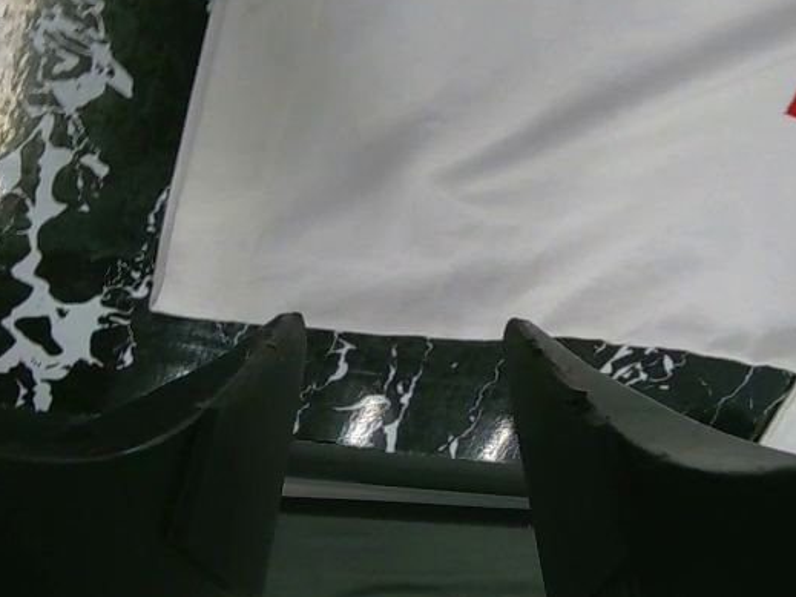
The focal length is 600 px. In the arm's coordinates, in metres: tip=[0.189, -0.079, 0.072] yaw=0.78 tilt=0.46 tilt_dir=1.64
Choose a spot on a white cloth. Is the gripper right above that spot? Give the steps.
White cloth: pixel (490, 103)
Spot straight below the gripper: (346, 219)
Gap right in the picture ≈ 0.050 m
Gap up in the picture ≈ 0.036 m
Picture right, in the arm's axes = (cos(yaw), sin(yaw)) = (cos(0.78), sin(0.78)) = (0.711, 0.703)
Picture up, in the arm's axes = (-sin(yaw), cos(yaw)) = (-0.703, 0.711)
Move = gap right * picture right + gap up * picture up = 0.050 * (0.711, 0.703) + 0.036 * (-0.703, 0.711) = (0.010, 0.061) m
New position = tip + move = (0.189, -0.079) + (0.010, 0.061) = (0.199, -0.018) m
Distance to move = sqrt(0.010^2 + 0.061^2) = 0.062 m
Lined up (within 0.02 m)? 0.062 >= 0.02, so no
